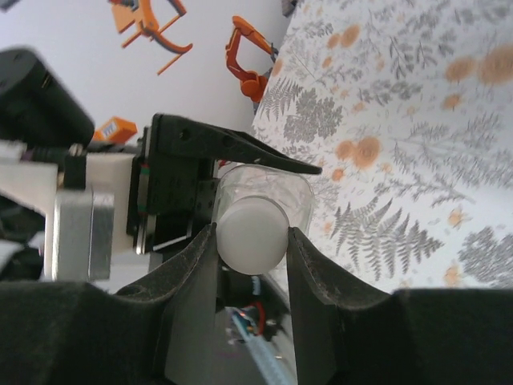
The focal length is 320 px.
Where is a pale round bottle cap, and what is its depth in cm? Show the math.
Pixel: (253, 224)
Opposite edges: (252, 196), (252, 274)
Apparent size = 274 - 196 = 78 px
Physical size ≈ 3.4 cm
Distance = focal length · physical size / apparent size = 320 · 3.4 / 78 = 13.9 cm
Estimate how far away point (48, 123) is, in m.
0.196
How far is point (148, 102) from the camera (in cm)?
69.5
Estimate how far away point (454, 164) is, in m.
0.334
